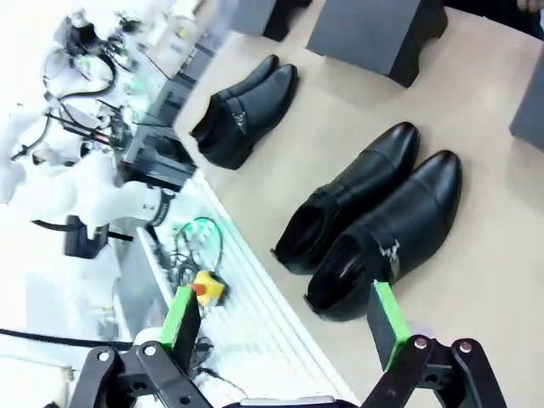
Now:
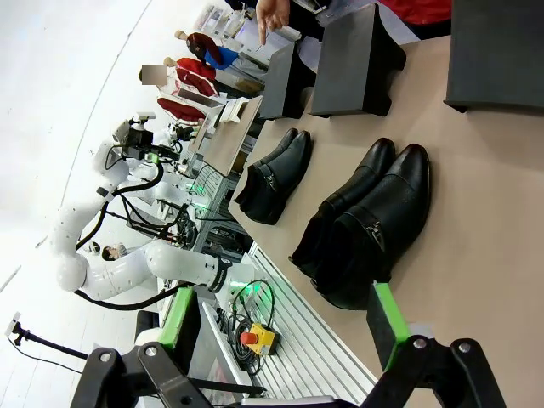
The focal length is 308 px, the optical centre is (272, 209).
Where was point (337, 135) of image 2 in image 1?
[331, 81]
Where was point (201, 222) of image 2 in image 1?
[138, 126]
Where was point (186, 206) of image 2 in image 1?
[122, 107]
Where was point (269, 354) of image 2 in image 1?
[216, 305]
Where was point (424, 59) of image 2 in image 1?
[472, 38]
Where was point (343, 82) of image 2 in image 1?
[365, 29]
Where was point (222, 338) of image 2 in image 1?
[160, 273]
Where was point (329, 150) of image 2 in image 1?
[319, 97]
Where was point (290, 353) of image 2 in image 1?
[238, 306]
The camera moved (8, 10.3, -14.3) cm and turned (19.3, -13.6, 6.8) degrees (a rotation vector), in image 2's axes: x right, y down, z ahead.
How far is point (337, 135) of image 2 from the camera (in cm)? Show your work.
In image 1: (331, 81)
Lens distortion: too large to triangulate
Depth ≈ 71.0 cm
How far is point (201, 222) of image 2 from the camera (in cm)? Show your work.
In image 1: (138, 126)
Lens distortion: too large to triangulate
Depth ≈ 204.7 cm
